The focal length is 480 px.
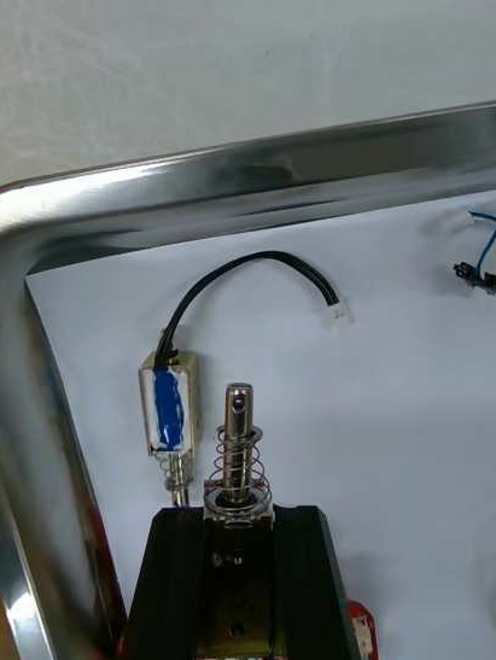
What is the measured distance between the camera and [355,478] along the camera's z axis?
0.542 feet

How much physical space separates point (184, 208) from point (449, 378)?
101 millimetres

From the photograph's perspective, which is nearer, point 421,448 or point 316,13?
point 316,13

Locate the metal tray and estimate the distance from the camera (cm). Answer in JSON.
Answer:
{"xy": [267, 171], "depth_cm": 11.0}

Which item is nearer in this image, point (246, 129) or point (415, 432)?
point (246, 129)

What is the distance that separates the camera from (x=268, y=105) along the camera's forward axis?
133 millimetres

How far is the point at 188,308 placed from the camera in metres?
0.148

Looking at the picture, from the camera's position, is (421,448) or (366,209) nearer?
(366,209)

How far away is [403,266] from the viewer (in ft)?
0.476

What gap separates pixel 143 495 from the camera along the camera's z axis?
0.546 ft

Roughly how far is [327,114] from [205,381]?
0.295 feet

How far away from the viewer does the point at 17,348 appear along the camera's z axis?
14.0 centimetres

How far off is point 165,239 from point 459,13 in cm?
10.5

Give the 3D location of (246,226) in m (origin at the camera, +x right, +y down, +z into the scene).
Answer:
(0.000, -0.031, 0.139)

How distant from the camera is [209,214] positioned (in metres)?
0.125

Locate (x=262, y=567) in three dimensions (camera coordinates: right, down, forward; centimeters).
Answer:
(0.3, 4.7, 9.6)

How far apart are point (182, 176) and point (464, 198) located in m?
0.085

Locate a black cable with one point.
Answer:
(275, 255)

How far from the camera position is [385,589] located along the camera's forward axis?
17.8 cm
